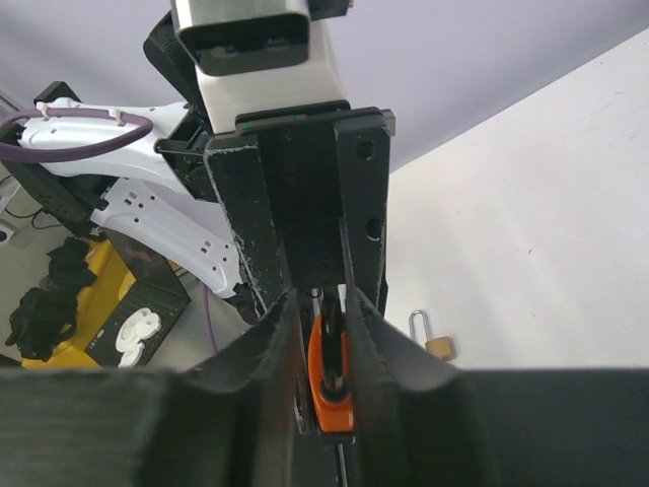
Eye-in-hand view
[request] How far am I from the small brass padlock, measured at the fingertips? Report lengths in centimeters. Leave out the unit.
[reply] 36.1
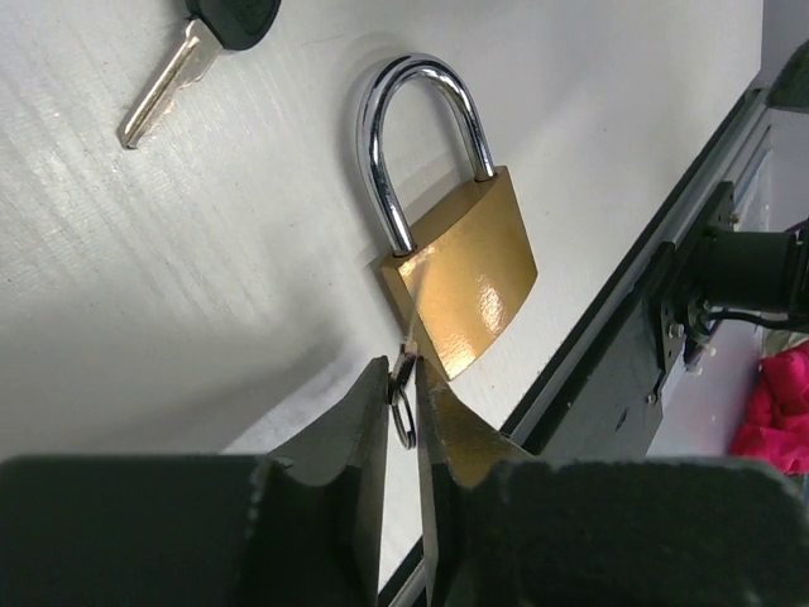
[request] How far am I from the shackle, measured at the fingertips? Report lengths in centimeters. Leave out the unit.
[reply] 9.0
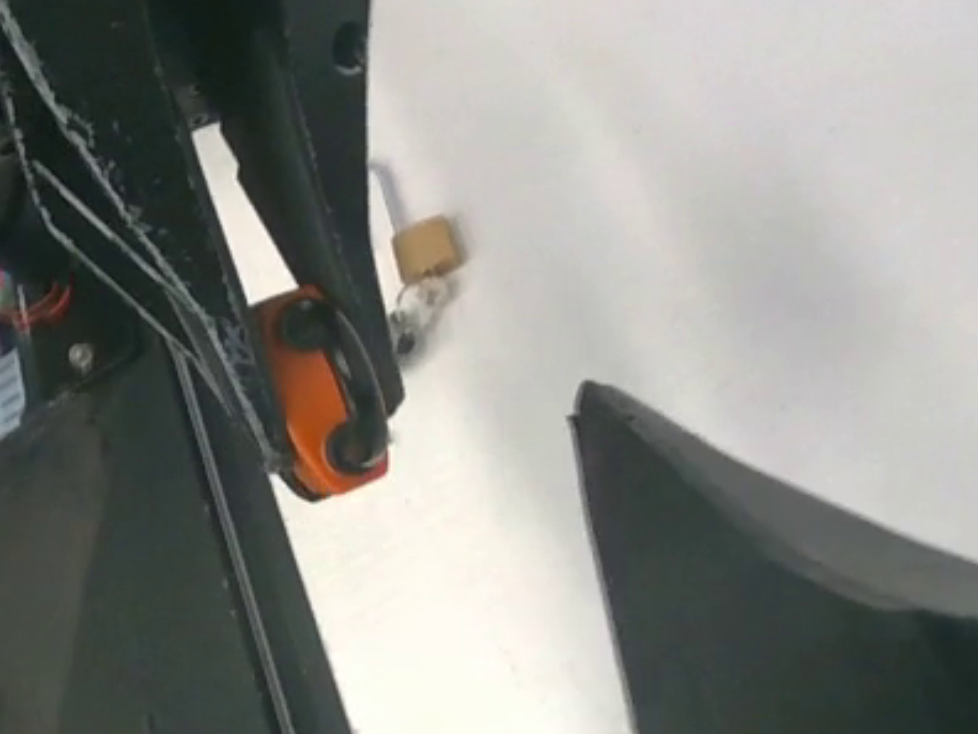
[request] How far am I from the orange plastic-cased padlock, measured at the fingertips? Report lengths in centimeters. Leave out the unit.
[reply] 3.9
